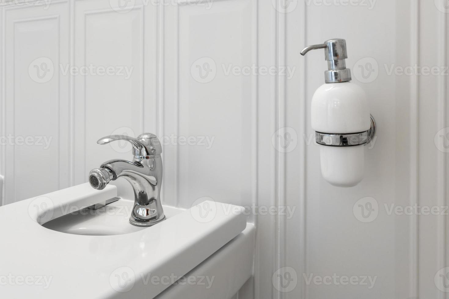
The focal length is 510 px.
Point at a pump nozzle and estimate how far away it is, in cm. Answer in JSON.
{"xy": [333, 59], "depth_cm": 61.2}
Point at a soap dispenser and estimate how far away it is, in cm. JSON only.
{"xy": [340, 119], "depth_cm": 59.2}
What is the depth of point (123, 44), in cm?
80.0
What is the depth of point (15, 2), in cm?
87.6
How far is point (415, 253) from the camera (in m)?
0.646
